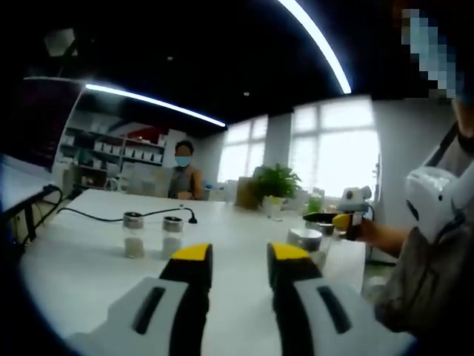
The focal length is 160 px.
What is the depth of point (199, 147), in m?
5.711
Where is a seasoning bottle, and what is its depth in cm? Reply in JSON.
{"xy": [132, 226], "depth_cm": 23.9}
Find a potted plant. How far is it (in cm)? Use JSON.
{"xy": [275, 185], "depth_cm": 110.8}
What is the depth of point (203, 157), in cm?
542.9
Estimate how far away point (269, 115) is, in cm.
347.1
